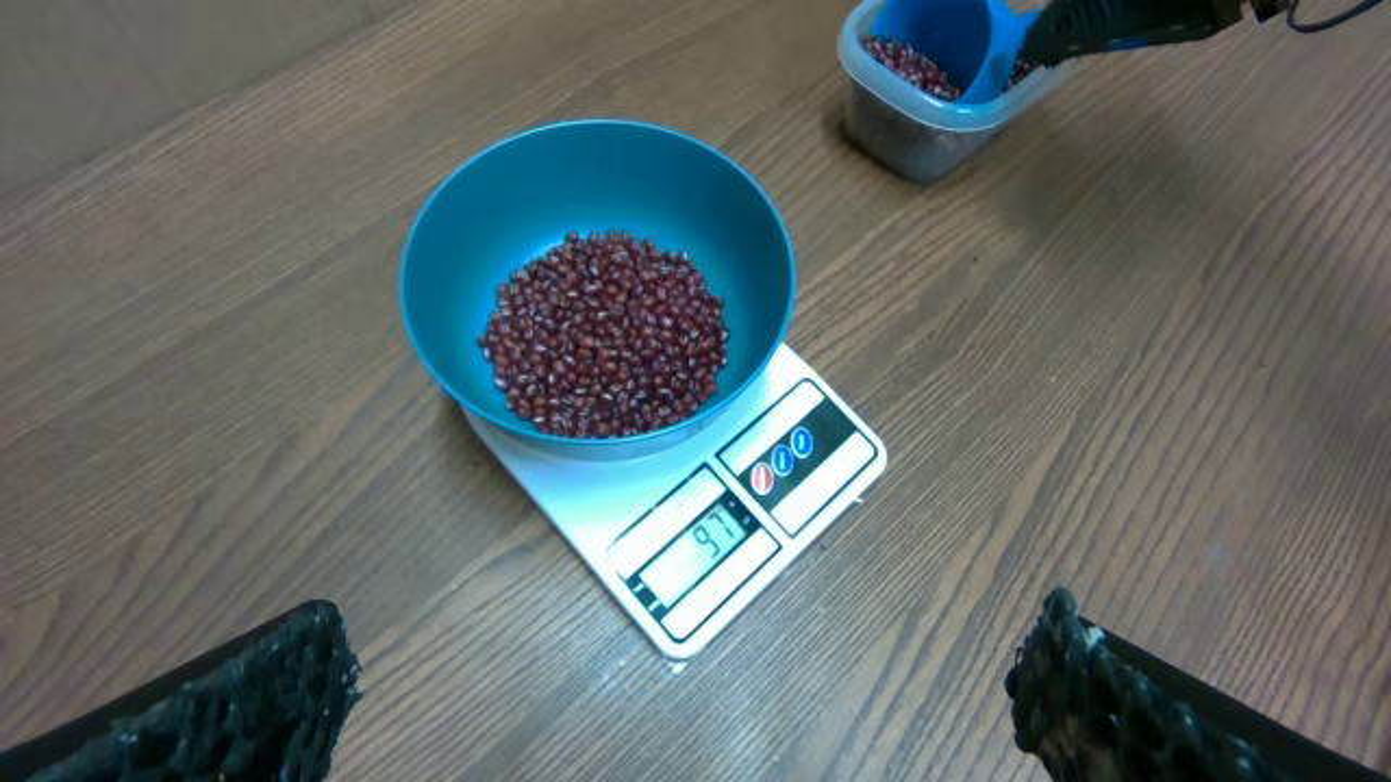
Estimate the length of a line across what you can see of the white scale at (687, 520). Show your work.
Real size ≈ 15.0 cm
Edge pixels: (573, 544), (792, 353)
Size in the image = √((792 − 573)² + (544 − 353)²) = 291 px
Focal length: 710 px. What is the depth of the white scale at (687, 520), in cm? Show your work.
Depth = focal length × real size / size in the image = 710 × 15.0 / 291 = 36.6 cm
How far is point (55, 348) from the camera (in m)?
0.380
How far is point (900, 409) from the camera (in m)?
0.392
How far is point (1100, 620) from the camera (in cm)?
34.7
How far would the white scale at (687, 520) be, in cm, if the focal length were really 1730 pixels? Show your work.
Depth = focal length × real size / size in the image = 1730 × 15.0 / 291 = 89.2 cm
